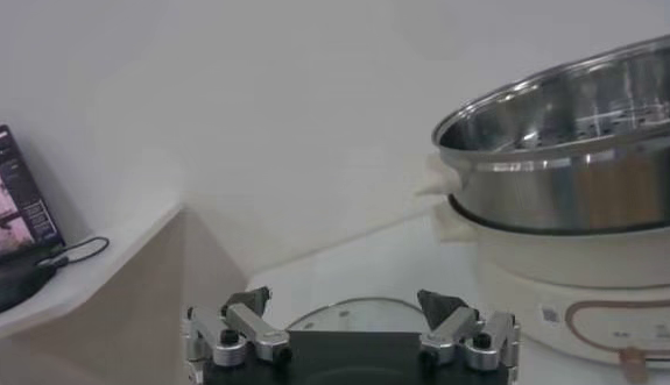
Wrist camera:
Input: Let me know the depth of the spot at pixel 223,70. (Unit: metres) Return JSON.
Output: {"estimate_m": 0.69}
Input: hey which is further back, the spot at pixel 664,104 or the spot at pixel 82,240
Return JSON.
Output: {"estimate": "spot at pixel 82,240"}
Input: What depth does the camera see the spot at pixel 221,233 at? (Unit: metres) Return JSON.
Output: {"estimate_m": 0.79}
